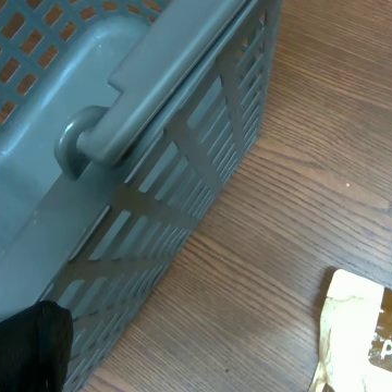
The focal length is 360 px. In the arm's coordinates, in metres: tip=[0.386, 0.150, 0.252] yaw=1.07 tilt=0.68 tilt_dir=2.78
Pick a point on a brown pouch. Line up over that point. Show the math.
Brown pouch: pixel (362, 334)
Spot straight below the gripper: (262, 288)
Offset right in the image ≈ 0.084 m
Offset up in the image ≈ -0.034 m
Image right, in the arm's axes = (cos(yaw), sin(yaw)) = (cos(1.07), sin(1.07)) = (0.480, 0.877)
Image up, in the arm's axes = (-sin(yaw), cos(yaw)) = (-0.877, 0.480)
Move = offset right · image right + offset up · image up = 0.084 · (0.480, 0.877) + (-0.034) · (-0.877, 0.480) = (0.070, 0.057) m
Target = tip + move = (0.386, 0.150) + (0.070, 0.057) = (0.456, 0.207) m
Distance to move = √(0.070² + 0.057²) = 0.090 m
Lined up before moving (within 0.02 m)? 0.090 ≥ 0.02, so no
